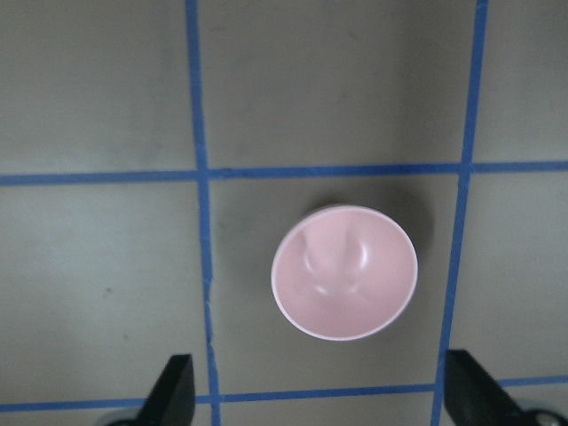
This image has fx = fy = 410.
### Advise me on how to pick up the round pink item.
Grip it gently by the rim and keep it level as you lift.

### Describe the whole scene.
A shallow pink bowl sits on a grey surface marked with a grid of blue lines. Dark gripper fingers show at the bottom left and bottom right corners, and the rest of the surface looks mostly clear.

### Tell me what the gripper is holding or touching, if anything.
Nothing visible

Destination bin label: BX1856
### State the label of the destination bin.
The destination bin label is BX1856.

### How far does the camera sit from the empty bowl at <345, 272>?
~38.5cm

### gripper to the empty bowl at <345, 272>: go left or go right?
right

